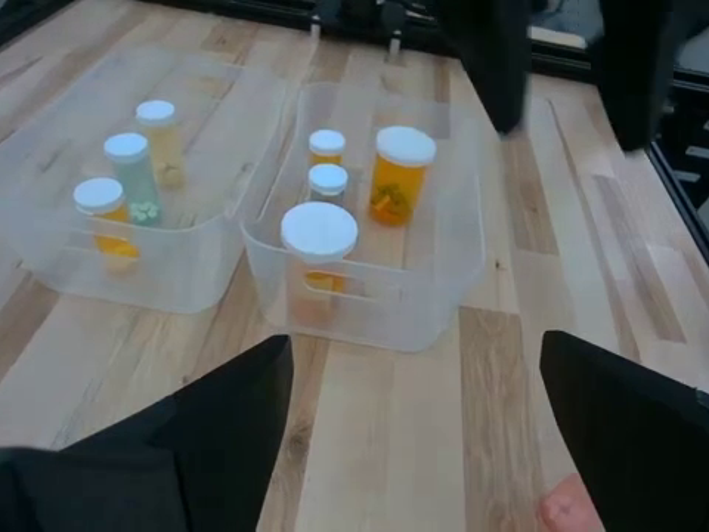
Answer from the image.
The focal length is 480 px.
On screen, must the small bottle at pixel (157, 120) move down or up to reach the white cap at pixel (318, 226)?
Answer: Down
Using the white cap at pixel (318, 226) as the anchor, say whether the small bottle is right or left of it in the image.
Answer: Left
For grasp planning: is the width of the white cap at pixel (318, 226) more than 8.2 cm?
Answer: No
